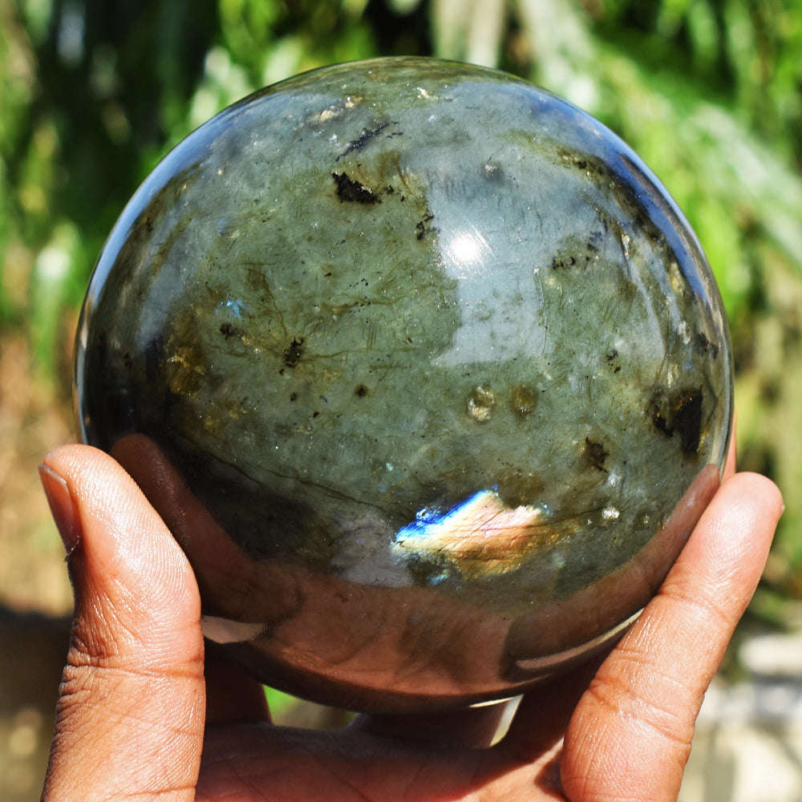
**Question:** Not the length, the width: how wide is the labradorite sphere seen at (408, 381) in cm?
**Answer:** 9.7 centimeters

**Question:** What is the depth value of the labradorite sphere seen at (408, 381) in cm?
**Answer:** 20.8 centimeters

